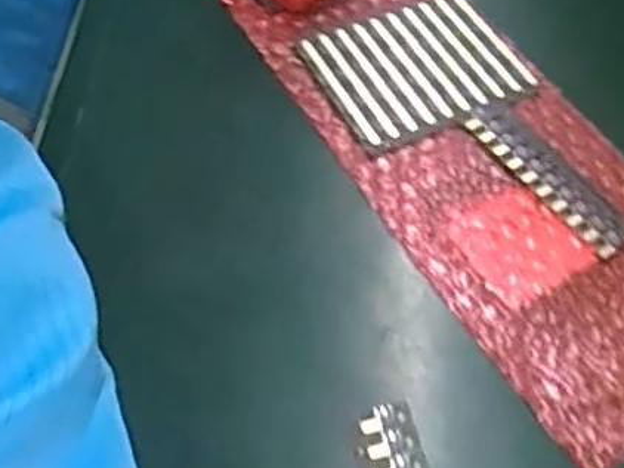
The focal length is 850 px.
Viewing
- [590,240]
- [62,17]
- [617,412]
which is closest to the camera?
[617,412]

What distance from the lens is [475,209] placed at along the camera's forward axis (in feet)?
1.224

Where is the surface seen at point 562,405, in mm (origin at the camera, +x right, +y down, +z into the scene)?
(96, 65, 318)

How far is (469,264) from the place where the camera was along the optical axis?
1.171 ft

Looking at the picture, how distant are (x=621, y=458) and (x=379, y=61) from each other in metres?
0.226

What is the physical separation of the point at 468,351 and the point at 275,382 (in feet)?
0.254

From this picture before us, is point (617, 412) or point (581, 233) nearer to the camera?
point (617, 412)

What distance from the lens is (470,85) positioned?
0.420m

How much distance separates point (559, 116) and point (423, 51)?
80mm

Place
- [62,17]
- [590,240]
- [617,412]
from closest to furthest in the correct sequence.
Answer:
[617,412]
[590,240]
[62,17]

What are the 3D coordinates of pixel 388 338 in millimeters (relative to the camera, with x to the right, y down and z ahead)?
(31, 42, 340)

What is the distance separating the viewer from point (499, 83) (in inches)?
16.50

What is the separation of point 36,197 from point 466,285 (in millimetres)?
171

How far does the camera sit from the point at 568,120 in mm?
400

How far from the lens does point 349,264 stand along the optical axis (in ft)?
1.166

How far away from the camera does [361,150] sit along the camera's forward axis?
0.395m

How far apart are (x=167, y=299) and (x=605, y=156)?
20.9 centimetres

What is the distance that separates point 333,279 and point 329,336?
0.083 feet

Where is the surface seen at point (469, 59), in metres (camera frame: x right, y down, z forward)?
(0.081, -0.089, 0.430)

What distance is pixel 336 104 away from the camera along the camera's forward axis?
1.358 feet

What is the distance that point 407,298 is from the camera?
348 millimetres

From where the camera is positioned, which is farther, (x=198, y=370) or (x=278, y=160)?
(x=278, y=160)

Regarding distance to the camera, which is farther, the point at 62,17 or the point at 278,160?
the point at 62,17
